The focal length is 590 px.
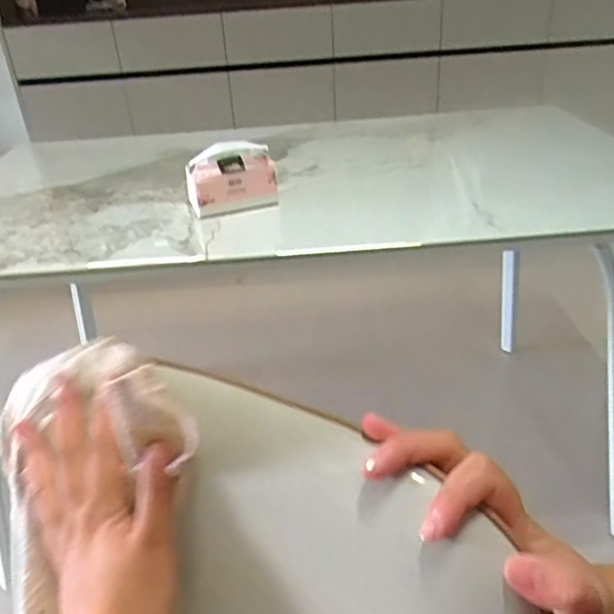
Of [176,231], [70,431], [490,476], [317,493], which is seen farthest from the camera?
[176,231]

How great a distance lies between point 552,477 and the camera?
1595mm

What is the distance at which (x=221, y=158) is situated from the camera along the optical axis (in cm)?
102.9

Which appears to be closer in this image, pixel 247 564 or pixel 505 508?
pixel 505 508

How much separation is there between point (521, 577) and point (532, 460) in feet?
4.837

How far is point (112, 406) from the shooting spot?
351 millimetres

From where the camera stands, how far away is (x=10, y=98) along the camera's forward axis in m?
2.254

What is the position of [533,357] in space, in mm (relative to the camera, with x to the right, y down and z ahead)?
(682, 153, 1778)

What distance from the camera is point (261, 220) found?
1045mm

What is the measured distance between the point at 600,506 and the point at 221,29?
201.0cm

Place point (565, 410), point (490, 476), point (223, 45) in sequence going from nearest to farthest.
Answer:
point (490, 476) → point (565, 410) → point (223, 45)

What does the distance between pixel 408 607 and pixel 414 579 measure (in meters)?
0.015

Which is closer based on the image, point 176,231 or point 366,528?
point 366,528

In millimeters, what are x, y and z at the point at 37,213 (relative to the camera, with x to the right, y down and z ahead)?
(-490, -170, 1070)

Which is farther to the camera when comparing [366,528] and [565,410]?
[565,410]

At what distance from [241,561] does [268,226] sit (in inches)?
30.64

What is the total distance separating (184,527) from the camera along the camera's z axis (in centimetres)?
37.9

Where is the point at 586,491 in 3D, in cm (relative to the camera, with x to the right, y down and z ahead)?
(74.8, 49.2, 157.6)

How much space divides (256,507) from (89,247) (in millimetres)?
681

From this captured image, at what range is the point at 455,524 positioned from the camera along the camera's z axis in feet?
0.939

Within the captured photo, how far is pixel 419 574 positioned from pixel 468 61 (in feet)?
8.852

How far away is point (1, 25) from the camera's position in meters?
2.220

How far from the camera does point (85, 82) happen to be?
7.905ft
